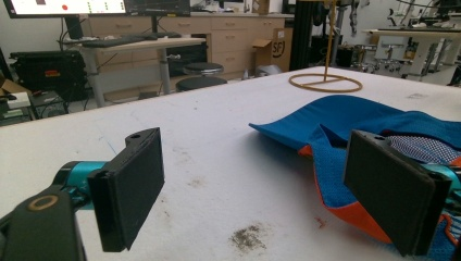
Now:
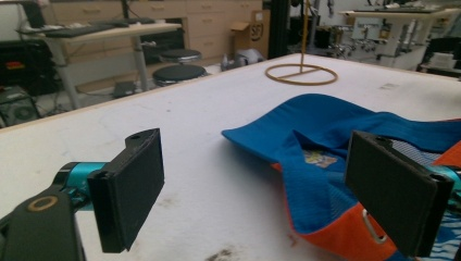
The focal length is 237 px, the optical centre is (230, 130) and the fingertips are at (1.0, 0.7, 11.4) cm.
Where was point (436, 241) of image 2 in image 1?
out of view
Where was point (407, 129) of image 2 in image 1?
[439, 128]
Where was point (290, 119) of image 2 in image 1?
[316, 117]
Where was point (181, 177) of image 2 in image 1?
[208, 163]
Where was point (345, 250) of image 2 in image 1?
[373, 229]
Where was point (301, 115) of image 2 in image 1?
[328, 114]
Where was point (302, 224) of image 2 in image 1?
[332, 201]
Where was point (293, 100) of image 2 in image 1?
[318, 101]
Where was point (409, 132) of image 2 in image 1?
[441, 131]
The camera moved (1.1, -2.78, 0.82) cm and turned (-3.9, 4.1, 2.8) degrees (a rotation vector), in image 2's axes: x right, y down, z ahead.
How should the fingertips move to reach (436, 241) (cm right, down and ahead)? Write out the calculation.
In image 1: out of view, so can't triangulate
Depth by eye ≈ 15.9 cm
Right of the camera ≈ 14.0 cm
Down from the camera ≈ 7.5 cm
From the fingertips = (right, down, depth) - fingertips = (14.0, 7.5, 15.9) - (1.0, 0.7, 11.4) = (13.0, 6.8, 4.5) cm
Would closing now pinch that exact spot? no
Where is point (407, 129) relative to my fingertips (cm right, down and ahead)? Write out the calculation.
In image 1: (439, 128)
Lens distortion: small
With the camera's turn undone = (439, 128) rotated by (3.9, -4.1, -2.8) degrees = (411, 103)
Shift in y = 103 - 129 = -26 px
Pixels from centre = 103 - 130 = -27 px
Depth = (focal length * move down - pixels from centre * move ahead) / shift = (237 * (-2.78) - (-27) * 0.82) / (-26) = (-658.86 - (-22.14)) / (-26) = -636.72 / (-26) = 24.5 cm
Right of the camera ≈ 18.5 cm
Down from the camera ≈ -0.1 cm
From the fingertips = (right, down, depth) - fingertips = (18.5, -0.1, 24.5) - (1.0, 0.7, 11.4) = (17.5, -0.8, 13.1) cm
Would closing now pinch that exact spot? no
